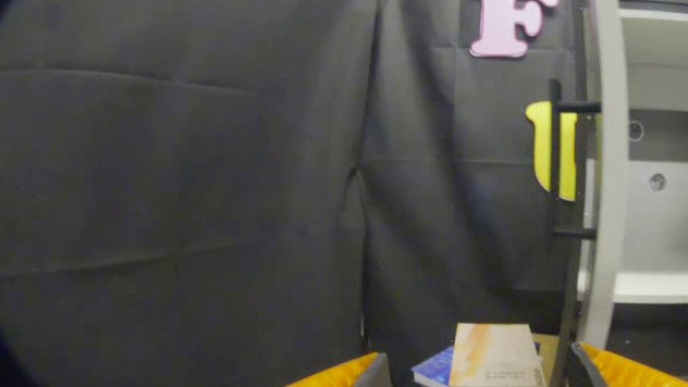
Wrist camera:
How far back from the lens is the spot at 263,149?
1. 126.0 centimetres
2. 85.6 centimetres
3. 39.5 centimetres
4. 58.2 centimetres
2
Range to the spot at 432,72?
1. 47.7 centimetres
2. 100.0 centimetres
2
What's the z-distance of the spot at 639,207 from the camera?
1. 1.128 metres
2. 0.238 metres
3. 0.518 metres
3
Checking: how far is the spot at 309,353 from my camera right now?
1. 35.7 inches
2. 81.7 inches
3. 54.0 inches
1
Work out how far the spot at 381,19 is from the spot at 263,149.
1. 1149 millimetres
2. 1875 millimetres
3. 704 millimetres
3
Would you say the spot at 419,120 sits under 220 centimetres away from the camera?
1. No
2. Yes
2
